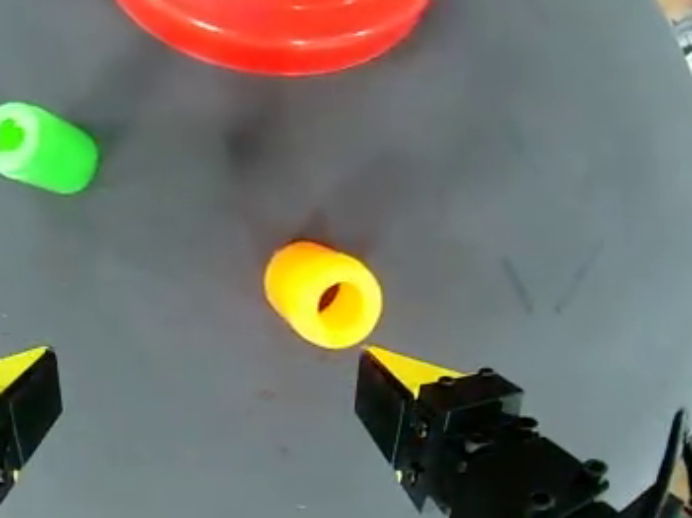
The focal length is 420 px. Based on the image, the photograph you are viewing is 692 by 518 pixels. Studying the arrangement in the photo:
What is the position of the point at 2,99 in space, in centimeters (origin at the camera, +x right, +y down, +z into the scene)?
(-14.4, -6.8, 12.5)

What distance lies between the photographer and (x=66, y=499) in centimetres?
14.7

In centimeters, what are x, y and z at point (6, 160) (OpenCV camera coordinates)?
(-9.5, -2.7, 8.7)

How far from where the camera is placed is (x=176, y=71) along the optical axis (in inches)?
5.79

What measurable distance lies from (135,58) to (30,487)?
0.21m

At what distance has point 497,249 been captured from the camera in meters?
0.20

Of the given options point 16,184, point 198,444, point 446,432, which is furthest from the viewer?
point 198,444

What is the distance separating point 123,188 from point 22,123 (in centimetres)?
5.8

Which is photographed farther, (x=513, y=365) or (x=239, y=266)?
(x=513, y=365)

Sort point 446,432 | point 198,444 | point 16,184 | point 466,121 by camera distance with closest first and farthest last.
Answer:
point 446,432 → point 16,184 → point 198,444 → point 466,121

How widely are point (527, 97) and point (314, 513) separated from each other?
0.23 m

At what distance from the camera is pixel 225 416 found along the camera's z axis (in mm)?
165

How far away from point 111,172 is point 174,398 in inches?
3.88

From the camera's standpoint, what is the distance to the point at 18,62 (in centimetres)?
12.5

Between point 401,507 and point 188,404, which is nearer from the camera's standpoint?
point 188,404

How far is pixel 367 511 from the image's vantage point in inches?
7.42

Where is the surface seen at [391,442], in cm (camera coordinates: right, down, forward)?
(1.4, 4.5, 9.6)

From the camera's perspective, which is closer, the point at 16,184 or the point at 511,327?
the point at 16,184

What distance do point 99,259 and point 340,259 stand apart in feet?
0.32

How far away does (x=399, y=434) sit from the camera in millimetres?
92

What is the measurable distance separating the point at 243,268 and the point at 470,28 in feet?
0.54

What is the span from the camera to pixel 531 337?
8.11 inches

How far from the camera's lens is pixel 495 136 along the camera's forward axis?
19.2cm
